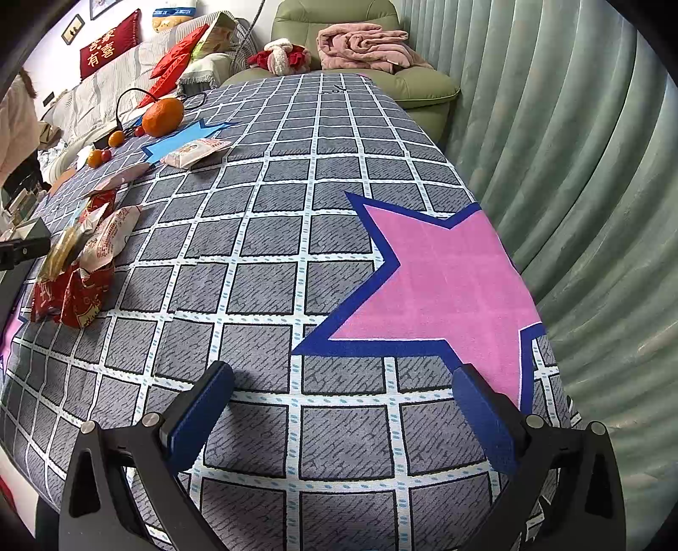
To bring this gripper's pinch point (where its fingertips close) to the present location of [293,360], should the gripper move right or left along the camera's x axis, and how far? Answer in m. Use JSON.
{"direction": "left", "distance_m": 0.022}

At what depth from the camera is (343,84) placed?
0.38 meters

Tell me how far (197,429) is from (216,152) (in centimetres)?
25.7

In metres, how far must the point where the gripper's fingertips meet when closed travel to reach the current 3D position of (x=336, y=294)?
0.03

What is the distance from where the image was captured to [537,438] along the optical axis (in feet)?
0.17

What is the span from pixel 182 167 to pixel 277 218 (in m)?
0.12

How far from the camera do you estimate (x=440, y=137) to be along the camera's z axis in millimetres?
935

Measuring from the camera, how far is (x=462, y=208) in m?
0.17

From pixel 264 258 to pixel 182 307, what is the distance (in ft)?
0.18

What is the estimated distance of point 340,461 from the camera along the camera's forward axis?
8.6cm

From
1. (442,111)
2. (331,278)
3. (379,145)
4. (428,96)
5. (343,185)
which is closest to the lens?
(331,278)

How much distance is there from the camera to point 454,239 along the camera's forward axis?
5.99 inches

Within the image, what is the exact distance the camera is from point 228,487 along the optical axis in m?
0.07

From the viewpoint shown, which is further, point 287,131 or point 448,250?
point 287,131

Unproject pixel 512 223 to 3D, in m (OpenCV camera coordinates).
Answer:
(0.515, -0.198, 0.649)

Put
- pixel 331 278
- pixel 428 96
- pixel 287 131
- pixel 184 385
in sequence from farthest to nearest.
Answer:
pixel 428 96
pixel 287 131
pixel 331 278
pixel 184 385

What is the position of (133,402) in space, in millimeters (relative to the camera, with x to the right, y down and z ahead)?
(-107, 58, 93)

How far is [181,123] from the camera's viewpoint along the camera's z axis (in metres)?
0.31

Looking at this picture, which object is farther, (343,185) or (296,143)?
(296,143)

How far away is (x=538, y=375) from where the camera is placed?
10.1cm

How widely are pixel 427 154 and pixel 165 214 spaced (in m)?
0.24

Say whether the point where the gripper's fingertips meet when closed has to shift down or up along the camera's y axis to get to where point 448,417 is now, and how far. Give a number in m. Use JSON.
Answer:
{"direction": "down", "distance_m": 0.018}

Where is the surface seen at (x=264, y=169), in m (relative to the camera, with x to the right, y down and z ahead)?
(-0.066, -0.101, 0.199)

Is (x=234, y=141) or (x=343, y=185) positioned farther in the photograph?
(x=234, y=141)

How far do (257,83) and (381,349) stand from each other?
0.59 m

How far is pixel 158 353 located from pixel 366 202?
6.30 inches

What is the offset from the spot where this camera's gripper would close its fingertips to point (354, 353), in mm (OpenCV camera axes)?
(5, -8, -16)
